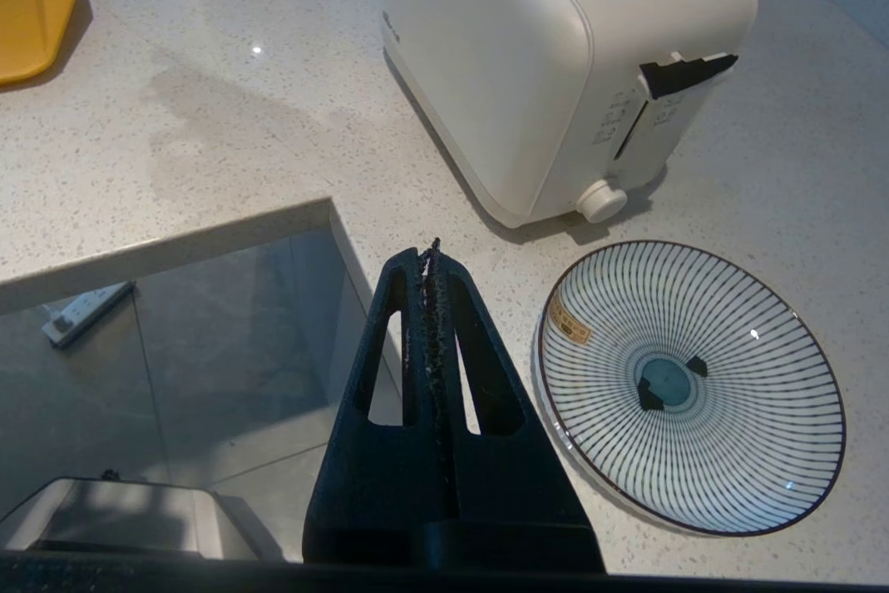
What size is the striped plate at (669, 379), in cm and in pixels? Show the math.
True size ≈ 19.2 cm
Endpoints: (540, 326), (842, 451)
Apparent size = √((842 - 540)² + (451 - 326)²) = 327 px
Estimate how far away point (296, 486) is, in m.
1.10
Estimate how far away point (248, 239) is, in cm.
40.4
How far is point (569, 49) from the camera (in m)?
0.26
